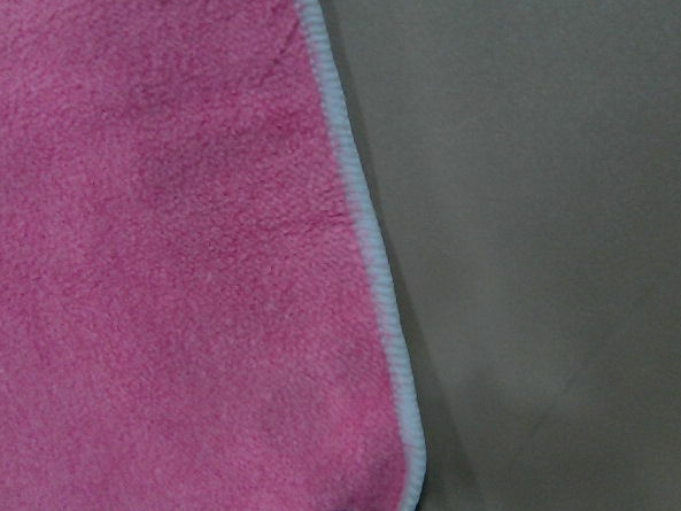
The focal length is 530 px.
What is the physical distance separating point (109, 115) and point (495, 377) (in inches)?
5.54

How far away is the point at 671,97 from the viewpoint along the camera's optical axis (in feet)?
0.41

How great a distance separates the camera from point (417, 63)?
13.9cm

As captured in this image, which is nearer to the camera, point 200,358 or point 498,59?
point 498,59

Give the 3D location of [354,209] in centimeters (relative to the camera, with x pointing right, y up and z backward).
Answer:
(0.4, 1.3, -14.7)

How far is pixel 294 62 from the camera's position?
0.15 metres

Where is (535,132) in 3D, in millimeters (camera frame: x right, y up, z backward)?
(49, 31, -133)

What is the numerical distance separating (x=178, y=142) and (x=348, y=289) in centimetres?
6.8

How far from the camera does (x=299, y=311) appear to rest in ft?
0.51

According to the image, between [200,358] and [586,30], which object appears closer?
[586,30]

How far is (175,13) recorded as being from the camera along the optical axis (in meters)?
0.16

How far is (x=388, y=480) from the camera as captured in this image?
0.15m

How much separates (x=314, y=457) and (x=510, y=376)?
0.06 meters

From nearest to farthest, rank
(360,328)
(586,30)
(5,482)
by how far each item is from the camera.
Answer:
1. (586,30)
2. (360,328)
3. (5,482)

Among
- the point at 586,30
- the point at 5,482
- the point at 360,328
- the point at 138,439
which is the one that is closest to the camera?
the point at 586,30

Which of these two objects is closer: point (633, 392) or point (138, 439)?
point (633, 392)

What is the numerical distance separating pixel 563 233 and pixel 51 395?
0.18 metres

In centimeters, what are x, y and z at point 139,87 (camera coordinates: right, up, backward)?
(-6.2, 5.2, -16.2)

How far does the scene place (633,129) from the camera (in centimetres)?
12.6

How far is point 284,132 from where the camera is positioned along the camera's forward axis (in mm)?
150

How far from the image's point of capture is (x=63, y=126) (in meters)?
0.17

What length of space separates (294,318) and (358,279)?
0.92 inches

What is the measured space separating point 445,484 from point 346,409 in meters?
0.04
